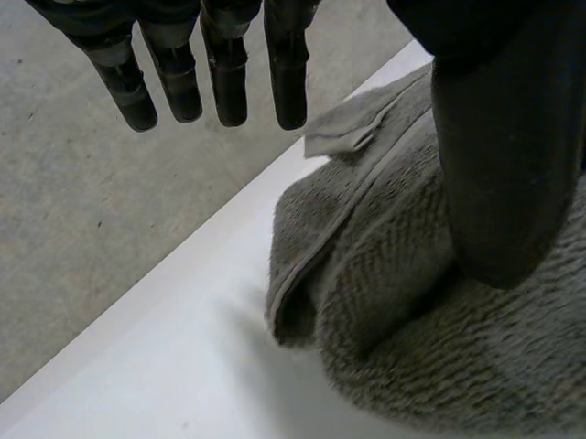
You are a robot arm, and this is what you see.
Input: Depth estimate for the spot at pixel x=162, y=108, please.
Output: 54.6 cm.
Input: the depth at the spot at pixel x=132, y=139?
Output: 52.9 cm.
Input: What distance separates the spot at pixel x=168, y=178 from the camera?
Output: 55.7 cm.
